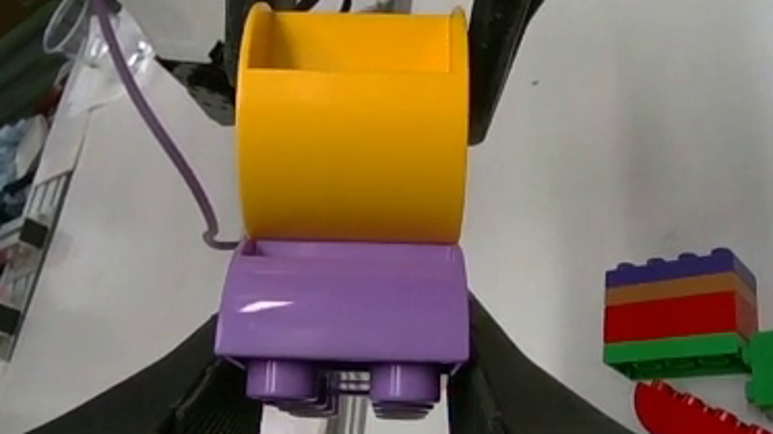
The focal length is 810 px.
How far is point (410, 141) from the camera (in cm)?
11.1
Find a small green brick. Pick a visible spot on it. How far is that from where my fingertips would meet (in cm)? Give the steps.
Where the fingertips would meet: at (358, 302), depth ~ 14.9 cm
Small green brick: at (703, 354), depth ~ 35.7 cm
Ahead = object depth - fingertip depth = 35.7 - 14.9 = 20.8 cm
Right of the fingertips ~ 14.4 cm
Down from the fingertips ~ 4.6 cm
Total distance = sqrt(ahead**2 + right**2 + down**2) = sqrt(20.8**2 + 14.4**2 + 4.6**2) = 25.7 cm
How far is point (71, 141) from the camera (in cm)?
103.3
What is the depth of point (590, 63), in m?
0.518
